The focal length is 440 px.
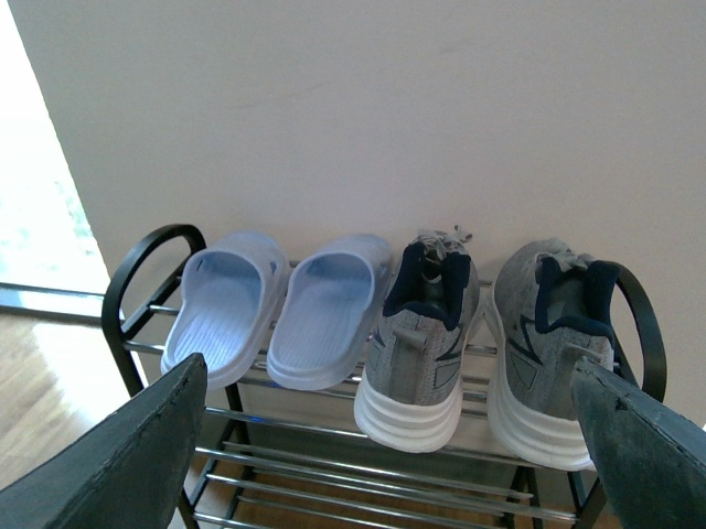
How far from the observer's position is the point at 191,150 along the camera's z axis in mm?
539

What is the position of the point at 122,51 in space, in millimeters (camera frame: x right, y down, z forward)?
(-258, -245, 488)

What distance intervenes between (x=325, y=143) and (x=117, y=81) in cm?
25.6

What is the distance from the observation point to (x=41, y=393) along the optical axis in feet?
3.694

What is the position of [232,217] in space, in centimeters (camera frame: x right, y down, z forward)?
(-15.9, -6.8, 57.9)

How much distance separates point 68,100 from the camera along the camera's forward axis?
20.95 inches

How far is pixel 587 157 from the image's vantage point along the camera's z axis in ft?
1.511

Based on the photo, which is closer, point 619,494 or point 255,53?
point 619,494

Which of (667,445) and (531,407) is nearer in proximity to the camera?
(667,445)

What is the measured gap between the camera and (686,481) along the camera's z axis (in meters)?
0.069

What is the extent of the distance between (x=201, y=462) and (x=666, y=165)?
2.752 feet

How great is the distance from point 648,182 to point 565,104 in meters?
0.128

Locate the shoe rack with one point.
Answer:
(143, 259)

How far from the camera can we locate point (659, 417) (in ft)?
0.251

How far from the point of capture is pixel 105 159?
570 mm

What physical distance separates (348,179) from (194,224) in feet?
0.749

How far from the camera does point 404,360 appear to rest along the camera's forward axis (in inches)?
11.62

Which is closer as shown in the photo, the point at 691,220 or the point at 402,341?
the point at 402,341
